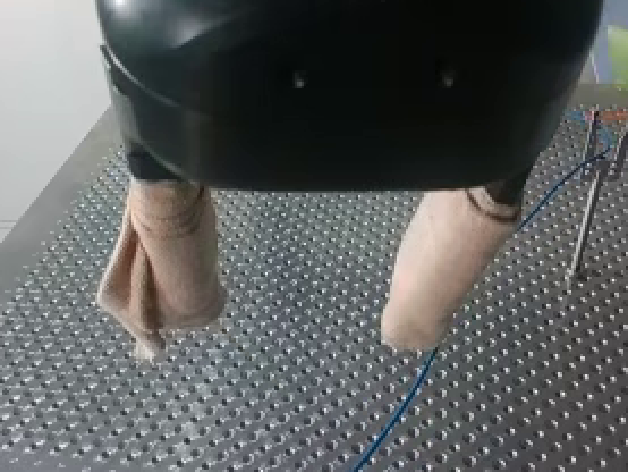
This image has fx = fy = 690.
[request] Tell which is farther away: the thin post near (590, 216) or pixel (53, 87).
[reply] pixel (53, 87)
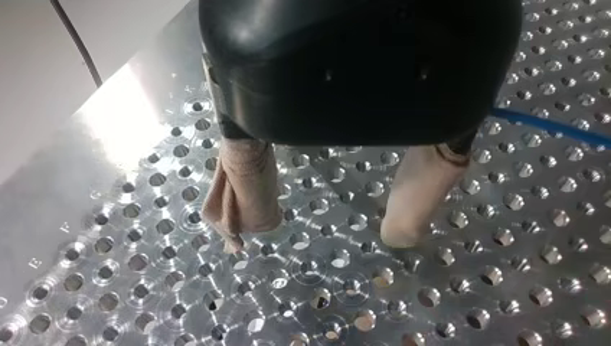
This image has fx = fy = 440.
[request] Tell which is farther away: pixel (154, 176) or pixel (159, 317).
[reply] pixel (154, 176)
